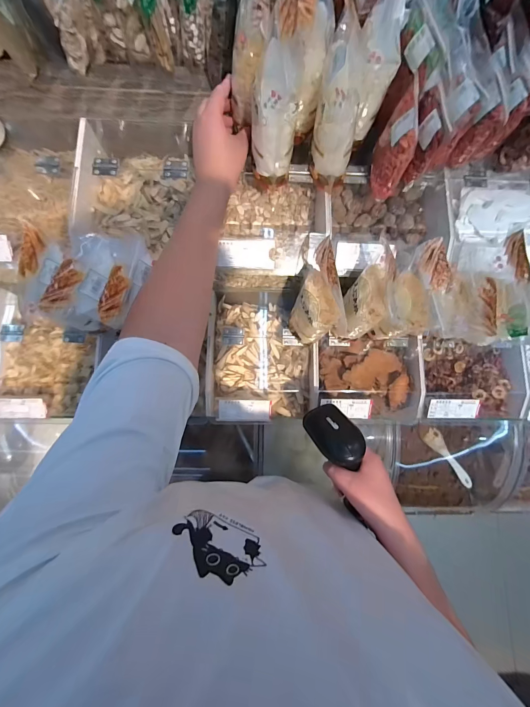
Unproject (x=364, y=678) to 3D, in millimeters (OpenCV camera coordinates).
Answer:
(60, 196, 188)

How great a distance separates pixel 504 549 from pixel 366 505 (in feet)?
5.67

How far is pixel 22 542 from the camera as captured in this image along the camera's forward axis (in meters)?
0.20

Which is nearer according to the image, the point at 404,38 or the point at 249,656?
the point at 249,656

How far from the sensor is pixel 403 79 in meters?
0.42

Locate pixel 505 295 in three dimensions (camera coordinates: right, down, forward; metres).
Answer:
(0.350, -0.084, 0.454)

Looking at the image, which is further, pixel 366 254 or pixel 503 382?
pixel 503 382

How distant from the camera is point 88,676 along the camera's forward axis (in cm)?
16.1

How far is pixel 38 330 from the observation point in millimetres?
619

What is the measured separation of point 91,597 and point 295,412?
44.2cm

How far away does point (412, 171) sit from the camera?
45.8 cm

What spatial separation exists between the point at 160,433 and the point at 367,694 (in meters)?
0.23

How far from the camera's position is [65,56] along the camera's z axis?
48.7 cm

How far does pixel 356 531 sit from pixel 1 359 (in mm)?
658

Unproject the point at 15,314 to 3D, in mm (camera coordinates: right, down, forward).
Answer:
(-476, -74, 595)

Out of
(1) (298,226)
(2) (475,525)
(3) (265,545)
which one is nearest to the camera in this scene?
(3) (265,545)

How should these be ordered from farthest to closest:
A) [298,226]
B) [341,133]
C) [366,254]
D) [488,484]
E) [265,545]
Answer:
[488,484] > [298,226] > [366,254] > [341,133] > [265,545]

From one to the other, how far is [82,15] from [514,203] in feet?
2.46

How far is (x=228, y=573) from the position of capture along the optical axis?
0.23m

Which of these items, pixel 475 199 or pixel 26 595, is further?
pixel 475 199

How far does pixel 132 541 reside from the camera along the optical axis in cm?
21.7

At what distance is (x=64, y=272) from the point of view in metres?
0.39

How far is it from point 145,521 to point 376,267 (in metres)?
0.42
